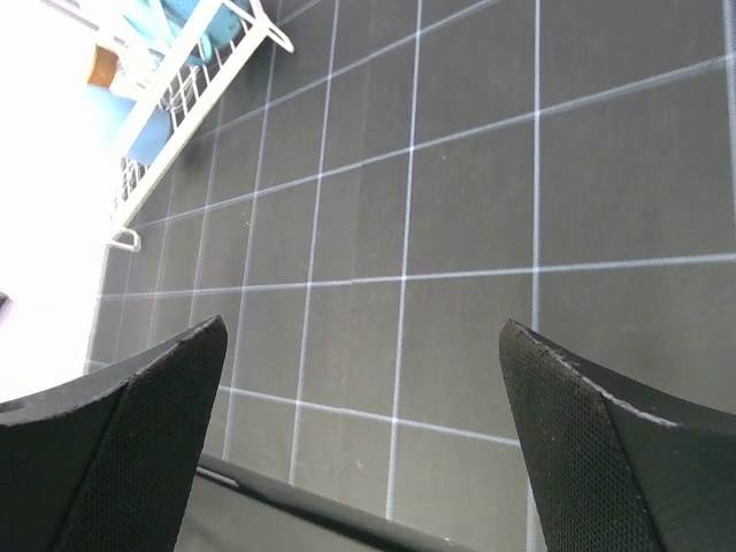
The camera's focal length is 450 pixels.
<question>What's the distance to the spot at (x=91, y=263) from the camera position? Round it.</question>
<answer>81 centimetres</answer>
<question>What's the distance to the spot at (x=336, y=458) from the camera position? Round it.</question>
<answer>37 centimetres</answer>
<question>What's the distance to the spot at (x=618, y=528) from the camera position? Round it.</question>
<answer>8 centimetres</answer>
